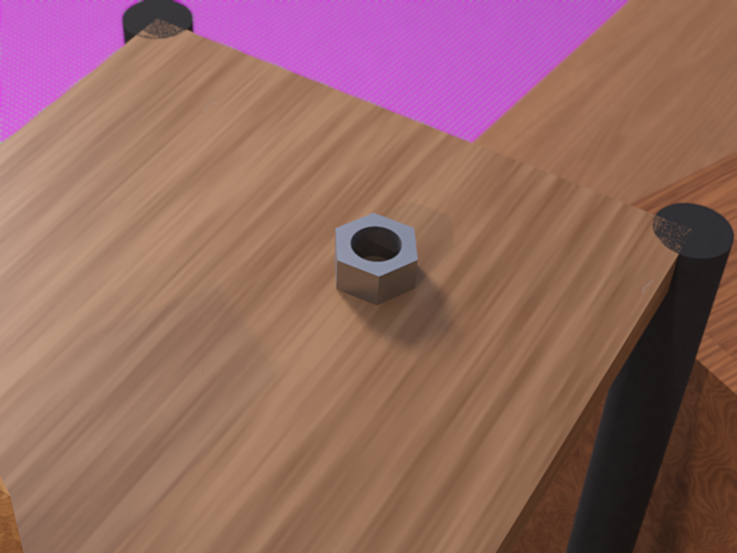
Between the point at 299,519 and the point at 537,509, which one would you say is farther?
the point at 537,509

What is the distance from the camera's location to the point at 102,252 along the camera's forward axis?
33.9cm

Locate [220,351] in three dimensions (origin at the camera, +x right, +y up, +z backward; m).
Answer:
(-0.034, -0.017, -0.318)

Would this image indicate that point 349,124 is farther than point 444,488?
Yes

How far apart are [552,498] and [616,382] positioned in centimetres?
14.0

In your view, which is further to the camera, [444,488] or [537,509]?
[537,509]

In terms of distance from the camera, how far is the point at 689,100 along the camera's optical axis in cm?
93.5

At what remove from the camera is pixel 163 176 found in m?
0.360

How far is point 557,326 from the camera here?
0.329 m

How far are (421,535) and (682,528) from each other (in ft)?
0.655

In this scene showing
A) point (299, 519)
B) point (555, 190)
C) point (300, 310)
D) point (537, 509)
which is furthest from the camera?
point (537, 509)

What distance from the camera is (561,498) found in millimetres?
517

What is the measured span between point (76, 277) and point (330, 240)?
0.063m

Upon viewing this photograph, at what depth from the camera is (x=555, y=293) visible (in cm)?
33.6

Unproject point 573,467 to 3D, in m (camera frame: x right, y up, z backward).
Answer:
(0.075, -0.070, -0.501)

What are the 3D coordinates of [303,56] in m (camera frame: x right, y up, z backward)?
(-0.116, 0.392, -2.443)

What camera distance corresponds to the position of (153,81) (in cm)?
38.9

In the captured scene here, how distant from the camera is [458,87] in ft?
7.877

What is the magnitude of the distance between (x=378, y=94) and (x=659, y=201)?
193.1cm

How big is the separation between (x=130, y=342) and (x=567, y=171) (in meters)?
0.592

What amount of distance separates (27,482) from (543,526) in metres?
0.291

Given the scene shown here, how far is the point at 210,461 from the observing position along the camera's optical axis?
295 mm

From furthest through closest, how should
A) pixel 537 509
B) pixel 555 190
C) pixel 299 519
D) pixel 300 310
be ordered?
pixel 537 509 → pixel 555 190 → pixel 300 310 → pixel 299 519
